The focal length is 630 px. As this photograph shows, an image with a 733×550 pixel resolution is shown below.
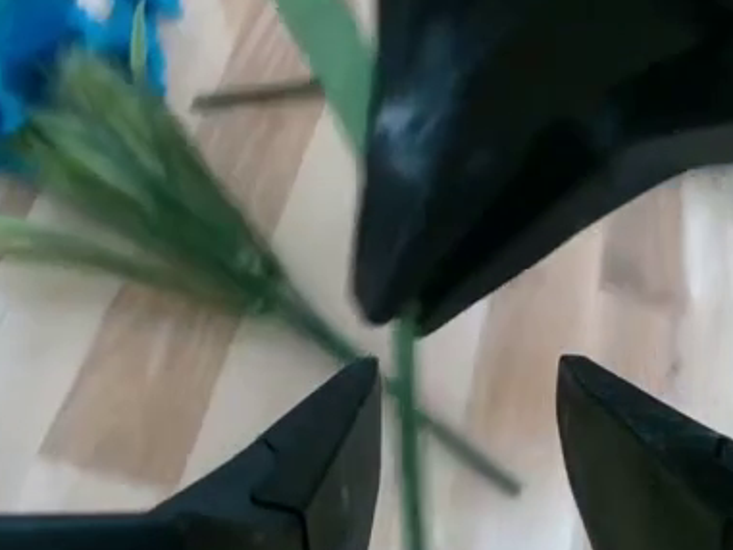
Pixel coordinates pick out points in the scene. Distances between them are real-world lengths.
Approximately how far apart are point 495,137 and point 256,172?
18.4cm

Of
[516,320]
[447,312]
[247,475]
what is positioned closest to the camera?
[247,475]

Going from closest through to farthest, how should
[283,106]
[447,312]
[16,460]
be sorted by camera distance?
1. [447,312]
2. [16,460]
3. [283,106]

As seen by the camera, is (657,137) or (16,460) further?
(16,460)

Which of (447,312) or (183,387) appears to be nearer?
(447,312)

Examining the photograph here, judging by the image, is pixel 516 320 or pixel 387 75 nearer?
pixel 387 75

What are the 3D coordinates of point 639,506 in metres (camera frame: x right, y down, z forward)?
(0.032, 0.027, 0.071)

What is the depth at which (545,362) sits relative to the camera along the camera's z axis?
0.234 metres

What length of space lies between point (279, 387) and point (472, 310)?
0.079 meters

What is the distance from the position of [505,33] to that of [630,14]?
16mm

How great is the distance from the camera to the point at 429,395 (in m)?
0.226

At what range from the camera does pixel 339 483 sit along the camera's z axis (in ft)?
0.230

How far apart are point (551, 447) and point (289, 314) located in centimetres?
10.7

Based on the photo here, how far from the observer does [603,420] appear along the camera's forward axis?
0.264ft

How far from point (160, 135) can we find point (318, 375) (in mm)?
104

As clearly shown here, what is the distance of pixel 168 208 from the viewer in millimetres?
222

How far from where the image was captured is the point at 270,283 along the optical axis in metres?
0.228

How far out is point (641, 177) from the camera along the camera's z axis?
0.337ft

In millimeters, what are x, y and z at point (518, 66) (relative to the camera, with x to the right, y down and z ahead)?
(20, -28, 82)

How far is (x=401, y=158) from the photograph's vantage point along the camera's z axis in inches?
4.13

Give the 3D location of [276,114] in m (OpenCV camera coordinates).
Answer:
(-0.039, -0.070, 0.276)

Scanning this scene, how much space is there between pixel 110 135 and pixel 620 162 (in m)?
0.186

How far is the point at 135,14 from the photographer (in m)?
0.258
